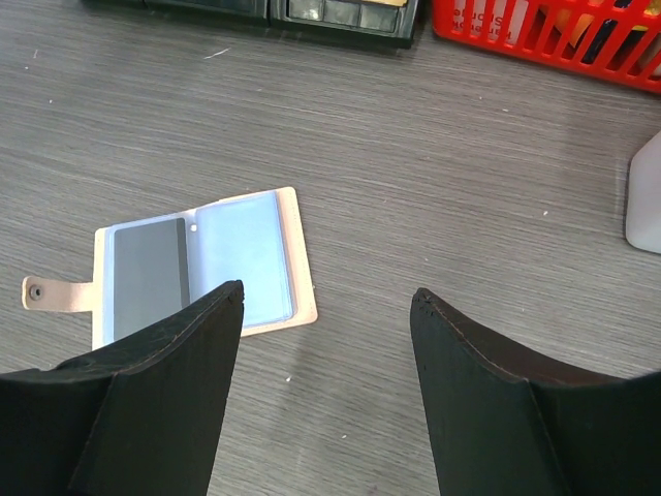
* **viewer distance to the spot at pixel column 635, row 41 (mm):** 274
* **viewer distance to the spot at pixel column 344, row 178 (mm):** 308
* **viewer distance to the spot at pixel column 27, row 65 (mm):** 386
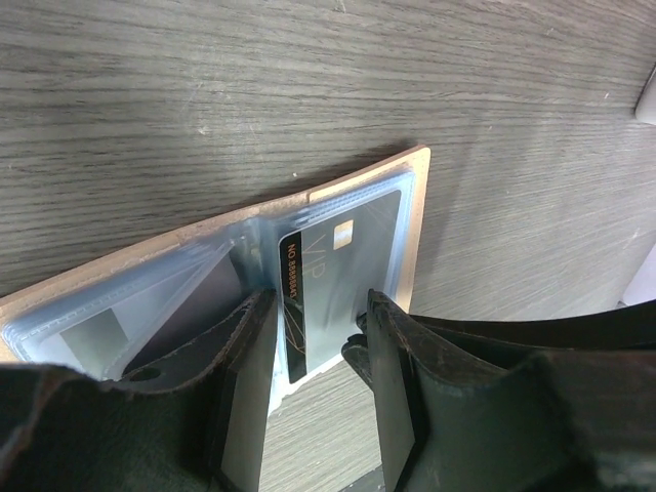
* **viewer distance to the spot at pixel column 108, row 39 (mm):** 88
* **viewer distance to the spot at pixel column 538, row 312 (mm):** 372
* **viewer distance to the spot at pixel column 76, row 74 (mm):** 88
